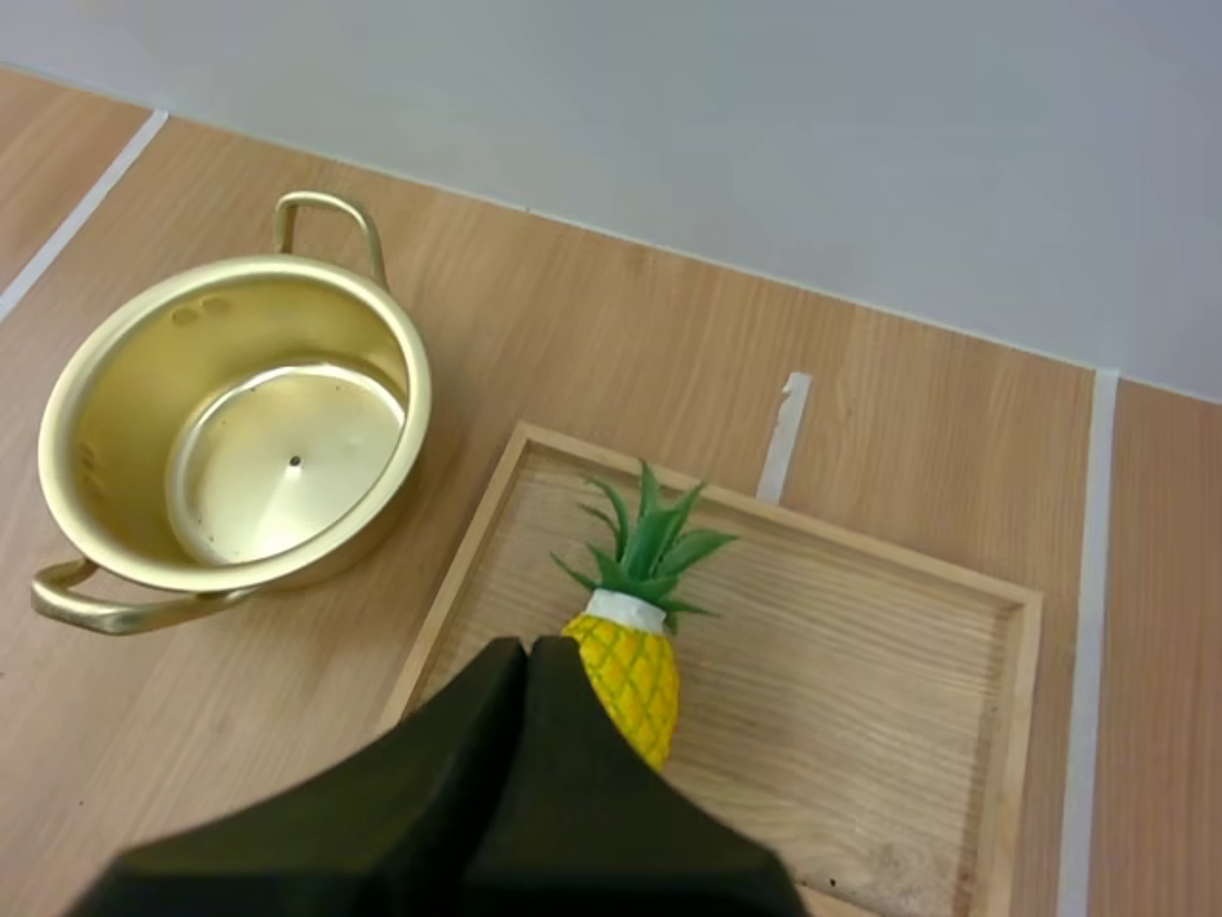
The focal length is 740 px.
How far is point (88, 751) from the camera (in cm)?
32.8
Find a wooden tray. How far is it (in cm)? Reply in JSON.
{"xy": [860, 682], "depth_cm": 33.6}
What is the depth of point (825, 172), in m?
0.36
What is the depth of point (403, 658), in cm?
34.8
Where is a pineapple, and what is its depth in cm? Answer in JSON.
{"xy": [621, 629], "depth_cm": 29.3}
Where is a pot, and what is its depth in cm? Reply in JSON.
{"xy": [231, 434], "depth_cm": 38.9}
